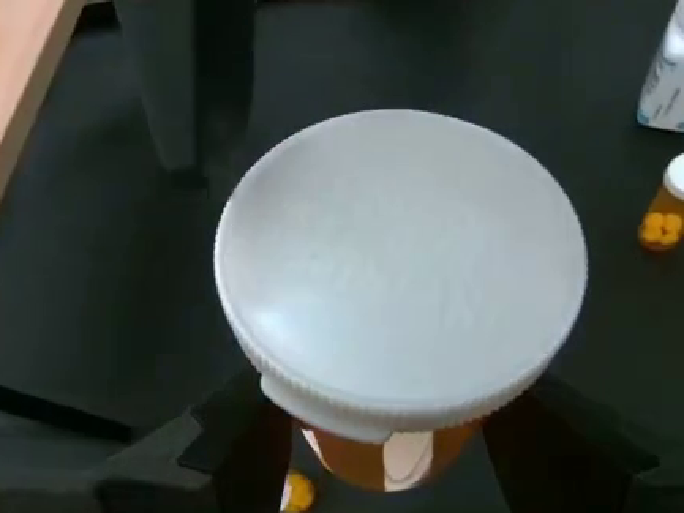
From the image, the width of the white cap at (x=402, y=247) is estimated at 5 cm.
